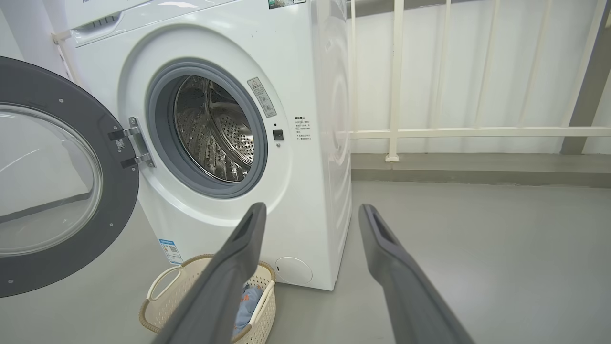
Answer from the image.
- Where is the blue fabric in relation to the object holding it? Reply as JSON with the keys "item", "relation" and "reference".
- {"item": "blue fabric", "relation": "in", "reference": "basket"}
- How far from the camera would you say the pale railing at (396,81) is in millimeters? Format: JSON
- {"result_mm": 1123}
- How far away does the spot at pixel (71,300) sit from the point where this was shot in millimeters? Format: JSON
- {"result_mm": 726}
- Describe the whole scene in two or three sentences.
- A white front-loading washing machine stands on a smooth grey floor with its round door swung open, showing a metal drum inside. A beige basket with some blue fabric in it sits on the floor in front of the machine, and a pale railing runs along the wall behind. Two dark gripper fingers reach into view from the bottom.
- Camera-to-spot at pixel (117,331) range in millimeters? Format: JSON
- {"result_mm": 614}
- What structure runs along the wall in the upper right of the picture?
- It is a pale railing with vertical bars.
